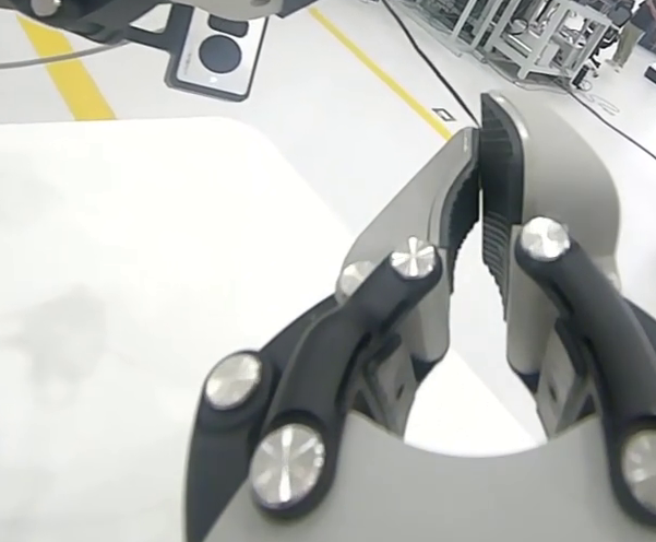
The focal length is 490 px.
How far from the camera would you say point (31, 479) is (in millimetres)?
364

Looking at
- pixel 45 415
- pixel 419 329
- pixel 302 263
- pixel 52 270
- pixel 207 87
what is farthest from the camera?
pixel 302 263

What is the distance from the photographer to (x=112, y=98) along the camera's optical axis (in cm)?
171.9

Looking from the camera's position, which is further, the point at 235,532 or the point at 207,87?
the point at 207,87

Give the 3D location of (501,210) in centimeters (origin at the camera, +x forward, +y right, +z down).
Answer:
(10.0, 3.6, -1.2)

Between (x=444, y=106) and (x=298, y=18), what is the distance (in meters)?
1.02

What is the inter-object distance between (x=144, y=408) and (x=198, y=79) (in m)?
0.24

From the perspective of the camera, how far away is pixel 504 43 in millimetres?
3490

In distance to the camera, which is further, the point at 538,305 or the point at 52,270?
the point at 52,270

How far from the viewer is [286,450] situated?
0.07m

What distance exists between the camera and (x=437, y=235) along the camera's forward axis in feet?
0.29

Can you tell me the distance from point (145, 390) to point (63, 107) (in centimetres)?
148.8

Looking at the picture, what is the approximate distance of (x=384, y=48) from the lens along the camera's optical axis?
2938 millimetres

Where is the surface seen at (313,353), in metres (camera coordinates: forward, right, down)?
(0.076, -0.001, 0.010)

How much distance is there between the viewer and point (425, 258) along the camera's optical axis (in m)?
0.08

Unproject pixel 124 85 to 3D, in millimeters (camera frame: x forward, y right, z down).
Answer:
(1781, -660, -633)

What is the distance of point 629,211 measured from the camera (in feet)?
8.39

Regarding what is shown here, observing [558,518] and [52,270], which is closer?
[558,518]

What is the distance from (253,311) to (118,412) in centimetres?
11.3

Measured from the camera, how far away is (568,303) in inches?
2.83

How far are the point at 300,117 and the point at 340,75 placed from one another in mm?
558

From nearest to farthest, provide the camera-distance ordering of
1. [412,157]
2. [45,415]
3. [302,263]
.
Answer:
[45,415]
[302,263]
[412,157]

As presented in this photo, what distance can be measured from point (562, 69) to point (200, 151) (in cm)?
417.3
